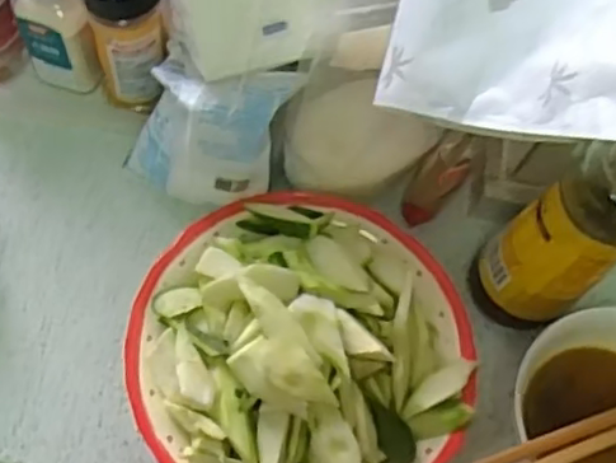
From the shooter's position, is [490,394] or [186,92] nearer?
[186,92]

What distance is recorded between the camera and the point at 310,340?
1.470 ft

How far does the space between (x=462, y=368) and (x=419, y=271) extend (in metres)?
0.067

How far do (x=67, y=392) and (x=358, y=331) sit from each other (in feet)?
0.640

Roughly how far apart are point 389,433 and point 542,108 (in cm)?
21.8

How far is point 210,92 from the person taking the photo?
45.7 centimetres

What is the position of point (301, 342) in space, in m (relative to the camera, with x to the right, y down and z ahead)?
(-0.004, 0.062, 0.444)

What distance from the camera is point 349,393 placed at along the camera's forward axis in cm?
45.0

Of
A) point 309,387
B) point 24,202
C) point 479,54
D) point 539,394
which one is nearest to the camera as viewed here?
point 479,54

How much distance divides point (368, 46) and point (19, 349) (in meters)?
0.298

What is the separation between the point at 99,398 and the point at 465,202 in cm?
28.9

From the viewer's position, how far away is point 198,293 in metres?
0.487

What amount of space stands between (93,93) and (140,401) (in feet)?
0.798

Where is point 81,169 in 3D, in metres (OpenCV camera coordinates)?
(-0.165, -0.045, 0.563)

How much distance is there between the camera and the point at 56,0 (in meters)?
0.512

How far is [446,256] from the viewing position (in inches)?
22.36

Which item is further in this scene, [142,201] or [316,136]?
[142,201]

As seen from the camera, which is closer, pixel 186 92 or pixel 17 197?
pixel 186 92

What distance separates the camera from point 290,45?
0.451m

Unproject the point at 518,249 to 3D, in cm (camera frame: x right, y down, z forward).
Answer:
(12.0, 1.0, 47.2)

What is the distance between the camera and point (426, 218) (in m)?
0.558

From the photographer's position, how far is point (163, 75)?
46.8 cm

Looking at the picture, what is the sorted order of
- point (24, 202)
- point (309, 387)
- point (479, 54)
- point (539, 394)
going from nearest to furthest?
point (479, 54) → point (309, 387) → point (539, 394) → point (24, 202)
